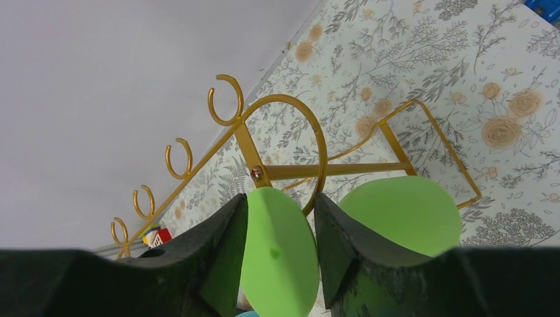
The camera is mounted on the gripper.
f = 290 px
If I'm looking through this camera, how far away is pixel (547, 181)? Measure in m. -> 0.336 m
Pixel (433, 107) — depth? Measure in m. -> 0.416 m
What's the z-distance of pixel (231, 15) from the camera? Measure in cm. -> 48.8 cm
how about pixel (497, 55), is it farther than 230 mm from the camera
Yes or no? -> yes
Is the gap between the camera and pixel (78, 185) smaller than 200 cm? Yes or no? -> yes
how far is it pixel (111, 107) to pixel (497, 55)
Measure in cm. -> 60.6 cm
